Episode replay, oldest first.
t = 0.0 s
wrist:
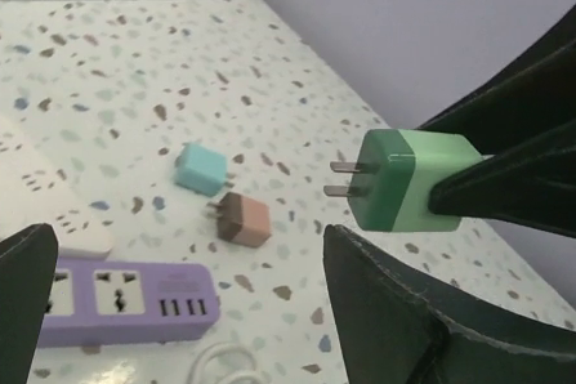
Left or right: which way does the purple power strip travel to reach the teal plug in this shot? right
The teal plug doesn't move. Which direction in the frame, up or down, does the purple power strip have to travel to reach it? up
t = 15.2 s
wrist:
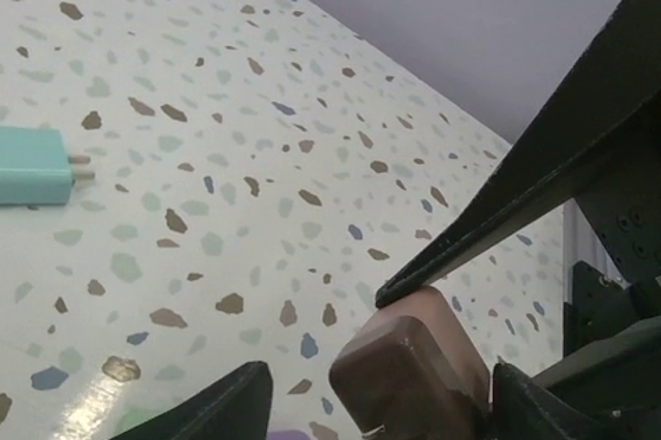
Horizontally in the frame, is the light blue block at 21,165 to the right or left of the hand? left
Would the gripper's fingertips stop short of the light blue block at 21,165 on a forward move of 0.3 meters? no
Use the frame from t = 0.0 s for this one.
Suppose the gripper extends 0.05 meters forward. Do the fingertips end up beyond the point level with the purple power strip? no
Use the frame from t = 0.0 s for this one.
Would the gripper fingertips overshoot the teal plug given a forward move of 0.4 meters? yes
